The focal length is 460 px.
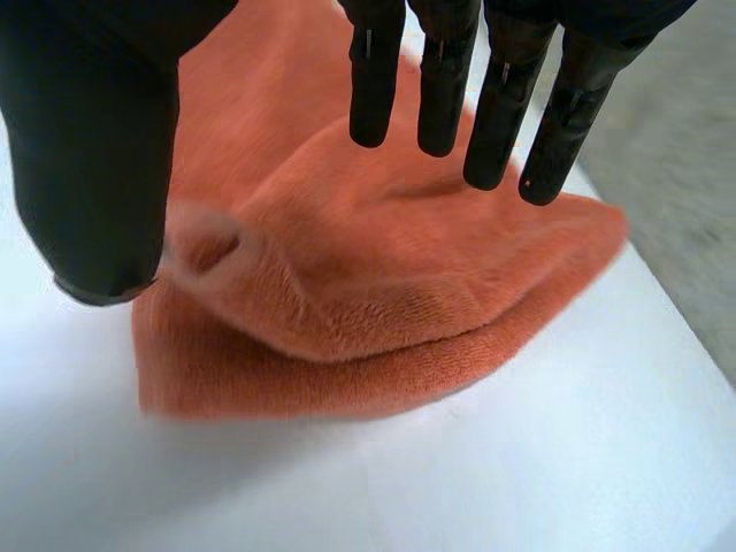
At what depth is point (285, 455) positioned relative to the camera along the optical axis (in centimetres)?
17.7

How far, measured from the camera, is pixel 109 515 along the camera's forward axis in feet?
0.45

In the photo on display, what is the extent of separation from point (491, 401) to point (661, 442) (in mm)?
200

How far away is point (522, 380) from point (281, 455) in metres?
0.18

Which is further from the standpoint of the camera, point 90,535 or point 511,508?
point 511,508

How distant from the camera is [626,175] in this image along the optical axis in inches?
23.84

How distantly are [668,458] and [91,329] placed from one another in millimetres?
407

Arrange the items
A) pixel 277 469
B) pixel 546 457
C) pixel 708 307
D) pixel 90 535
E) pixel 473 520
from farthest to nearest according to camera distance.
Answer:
1. pixel 708 307
2. pixel 546 457
3. pixel 473 520
4. pixel 277 469
5. pixel 90 535

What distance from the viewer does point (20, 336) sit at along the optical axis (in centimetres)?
14.7

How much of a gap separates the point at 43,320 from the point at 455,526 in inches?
7.46

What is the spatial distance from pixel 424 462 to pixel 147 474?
12.2cm

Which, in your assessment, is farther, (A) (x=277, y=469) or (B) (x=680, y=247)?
(B) (x=680, y=247)

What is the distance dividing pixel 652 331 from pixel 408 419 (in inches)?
14.85

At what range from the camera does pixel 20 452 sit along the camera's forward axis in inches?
5.21

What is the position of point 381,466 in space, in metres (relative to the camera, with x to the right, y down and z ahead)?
(0.008, 0.085, 0.199)

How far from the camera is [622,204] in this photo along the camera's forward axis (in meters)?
0.61

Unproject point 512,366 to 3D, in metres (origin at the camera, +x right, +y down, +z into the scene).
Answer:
(0.095, 0.060, 0.290)

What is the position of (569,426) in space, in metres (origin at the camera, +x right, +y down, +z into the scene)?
(0.135, 0.101, 0.295)

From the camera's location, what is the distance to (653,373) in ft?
1.37

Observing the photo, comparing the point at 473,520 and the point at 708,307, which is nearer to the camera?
the point at 473,520

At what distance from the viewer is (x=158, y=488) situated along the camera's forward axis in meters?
0.15

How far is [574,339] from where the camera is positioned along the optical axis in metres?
0.36

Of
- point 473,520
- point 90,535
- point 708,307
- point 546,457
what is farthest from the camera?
point 708,307
